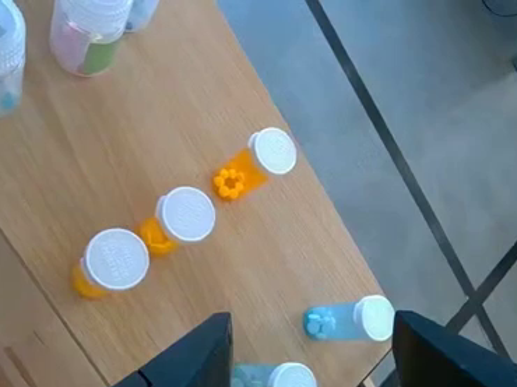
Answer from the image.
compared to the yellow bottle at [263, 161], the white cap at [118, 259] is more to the left in this shot.
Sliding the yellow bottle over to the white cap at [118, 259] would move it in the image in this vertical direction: down.
